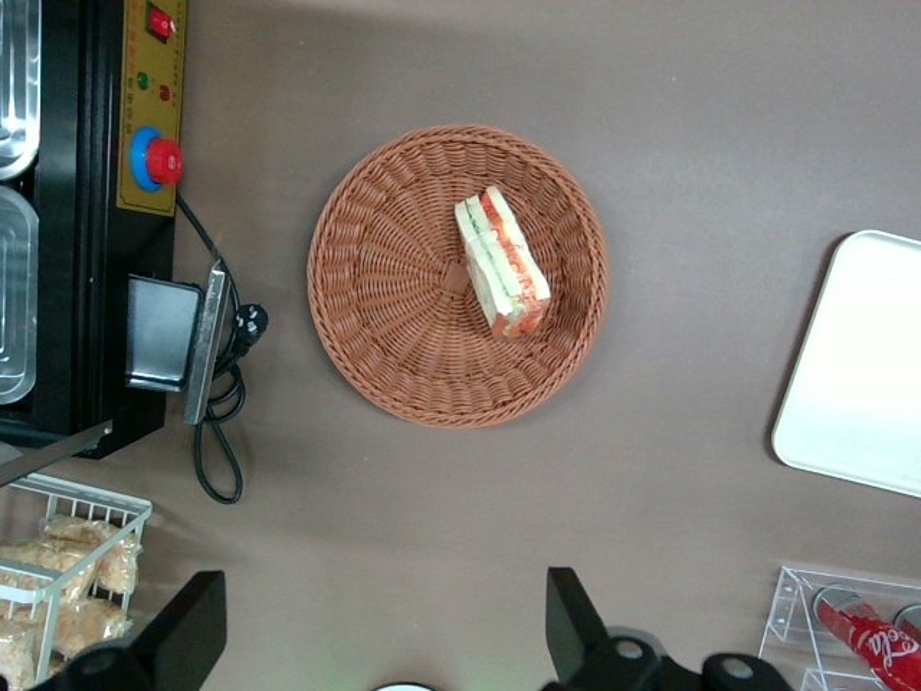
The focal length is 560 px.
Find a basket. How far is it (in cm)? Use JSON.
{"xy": [380, 287], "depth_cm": 58.2}
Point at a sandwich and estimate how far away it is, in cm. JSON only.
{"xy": [501, 264], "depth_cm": 49.4}
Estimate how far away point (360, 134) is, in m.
0.573
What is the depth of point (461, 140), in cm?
52.6
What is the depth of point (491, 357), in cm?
58.8
